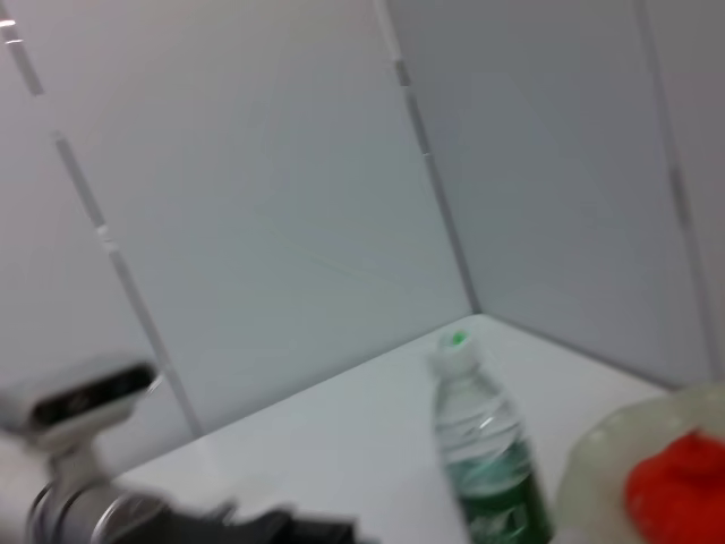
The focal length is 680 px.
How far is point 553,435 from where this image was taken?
0.619 m

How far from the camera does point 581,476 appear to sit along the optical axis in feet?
1.558

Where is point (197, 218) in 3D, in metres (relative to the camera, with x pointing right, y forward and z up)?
(-0.201, 0.803, 0.065)

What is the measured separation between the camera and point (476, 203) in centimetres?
82.8

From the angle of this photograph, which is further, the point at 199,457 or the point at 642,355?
the point at 199,457

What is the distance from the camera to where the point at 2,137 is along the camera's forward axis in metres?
0.725

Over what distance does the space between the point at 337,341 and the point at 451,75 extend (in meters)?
0.362

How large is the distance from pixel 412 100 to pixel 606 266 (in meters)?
0.345

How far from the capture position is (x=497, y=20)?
636mm

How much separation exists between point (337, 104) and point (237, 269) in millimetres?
233

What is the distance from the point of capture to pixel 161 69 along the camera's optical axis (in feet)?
2.492

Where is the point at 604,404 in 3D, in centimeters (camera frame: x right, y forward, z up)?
(21.7, 64.1, -12.1)

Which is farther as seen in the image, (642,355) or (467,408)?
(642,355)

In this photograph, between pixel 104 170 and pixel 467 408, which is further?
pixel 104 170

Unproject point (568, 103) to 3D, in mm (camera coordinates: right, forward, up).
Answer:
(172, 599, 147)

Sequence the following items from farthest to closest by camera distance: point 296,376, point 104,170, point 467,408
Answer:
point 296,376, point 104,170, point 467,408

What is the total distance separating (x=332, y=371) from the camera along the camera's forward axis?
0.902m

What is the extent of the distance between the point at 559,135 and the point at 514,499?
1.121ft

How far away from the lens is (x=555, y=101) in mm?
612

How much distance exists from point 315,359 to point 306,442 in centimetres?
16.3

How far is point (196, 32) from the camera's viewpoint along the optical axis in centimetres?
76.3

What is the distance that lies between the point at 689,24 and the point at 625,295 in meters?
0.263

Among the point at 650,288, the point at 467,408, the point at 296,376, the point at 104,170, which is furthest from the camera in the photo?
the point at 296,376
